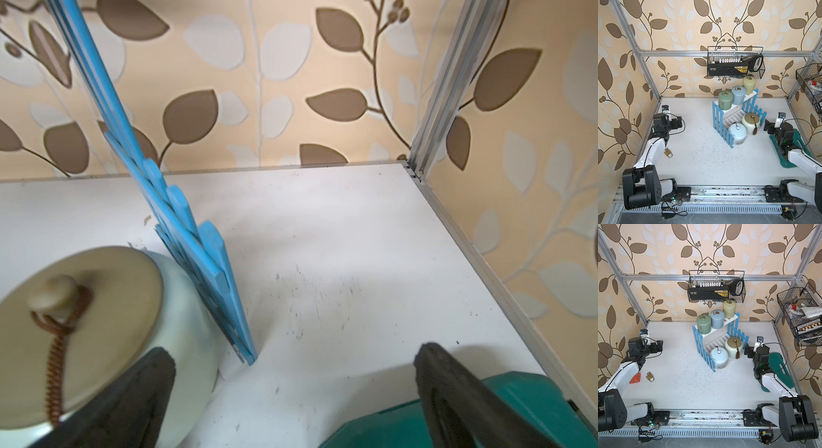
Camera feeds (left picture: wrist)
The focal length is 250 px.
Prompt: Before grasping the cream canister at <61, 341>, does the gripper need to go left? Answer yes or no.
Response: yes

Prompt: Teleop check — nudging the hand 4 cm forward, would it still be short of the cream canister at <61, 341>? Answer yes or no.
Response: no

